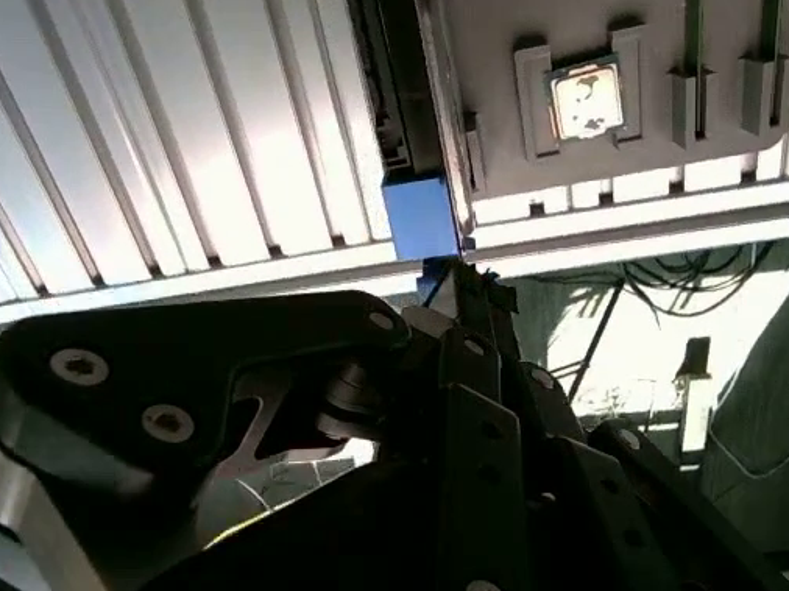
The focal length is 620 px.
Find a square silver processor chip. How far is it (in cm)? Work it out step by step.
Pixel: (585, 89)
Endpoints: (582, 65), (591, 138)
Apparent span = sqrt((591 - 582)^2 + (138 - 65)^2) = 74 px
Physical span: about 3.5 cm
Depth = focal length * physical span / apparent span = 620 * 3.5 / 74 = 29.3 cm
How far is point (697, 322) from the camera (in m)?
1.321
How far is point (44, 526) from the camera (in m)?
0.072
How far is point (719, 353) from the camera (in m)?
1.361
